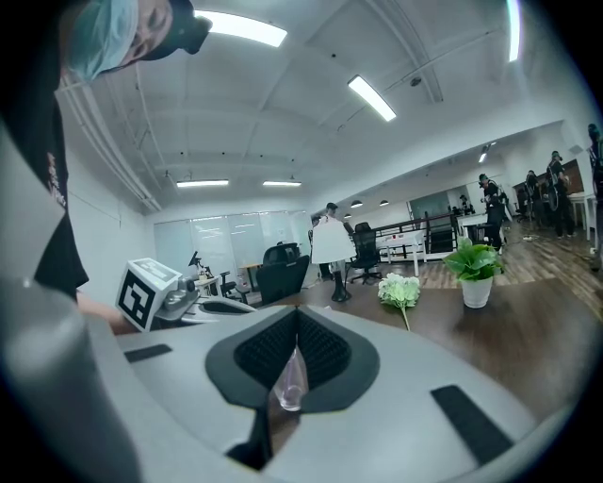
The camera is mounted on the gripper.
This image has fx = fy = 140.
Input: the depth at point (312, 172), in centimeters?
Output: 500.7 cm
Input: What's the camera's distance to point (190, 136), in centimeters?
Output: 225.0 cm
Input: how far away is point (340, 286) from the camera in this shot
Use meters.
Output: 0.656 m
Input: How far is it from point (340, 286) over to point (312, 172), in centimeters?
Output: 511.5 cm
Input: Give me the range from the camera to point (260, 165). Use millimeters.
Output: 3825 mm
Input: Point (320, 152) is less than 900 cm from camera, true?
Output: yes
